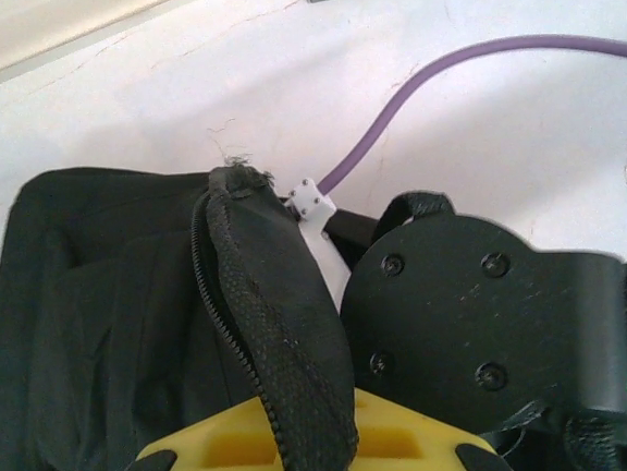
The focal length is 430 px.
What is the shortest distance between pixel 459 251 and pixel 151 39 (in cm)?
53.3

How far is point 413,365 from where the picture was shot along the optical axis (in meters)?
0.11

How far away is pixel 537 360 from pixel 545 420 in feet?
0.04

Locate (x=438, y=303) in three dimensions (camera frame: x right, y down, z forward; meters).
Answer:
(0.032, 0.017, 0.110)

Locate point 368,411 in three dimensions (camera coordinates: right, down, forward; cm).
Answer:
(1.0, 3.1, 7.5)

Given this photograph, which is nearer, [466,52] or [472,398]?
[472,398]

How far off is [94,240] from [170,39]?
30.9cm

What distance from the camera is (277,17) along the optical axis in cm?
52.4

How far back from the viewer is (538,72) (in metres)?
0.49

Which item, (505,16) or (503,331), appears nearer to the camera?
(503,331)

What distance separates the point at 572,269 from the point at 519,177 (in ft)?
1.29

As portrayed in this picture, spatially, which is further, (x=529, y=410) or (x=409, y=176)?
(x=409, y=176)

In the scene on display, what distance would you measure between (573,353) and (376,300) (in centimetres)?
4.8

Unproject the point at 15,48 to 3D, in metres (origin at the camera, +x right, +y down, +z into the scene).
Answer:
(-0.364, -0.228, 0.518)

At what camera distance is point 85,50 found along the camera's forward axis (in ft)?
1.71

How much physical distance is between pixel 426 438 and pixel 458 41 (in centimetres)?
53.2

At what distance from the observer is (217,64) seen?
50.7cm

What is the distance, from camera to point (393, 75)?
1.618 feet

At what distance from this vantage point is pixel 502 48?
1.639ft

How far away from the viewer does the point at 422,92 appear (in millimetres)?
485

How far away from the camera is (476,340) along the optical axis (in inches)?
4.03
